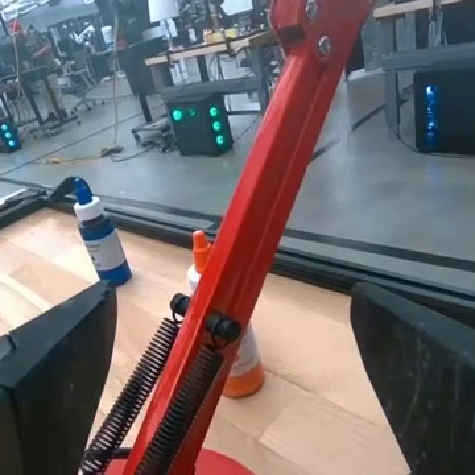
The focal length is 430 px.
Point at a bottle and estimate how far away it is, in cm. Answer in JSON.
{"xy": [98, 231], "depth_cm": 43.1}
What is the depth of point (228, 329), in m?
0.12
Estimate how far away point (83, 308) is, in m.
0.09
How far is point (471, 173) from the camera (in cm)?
230.1
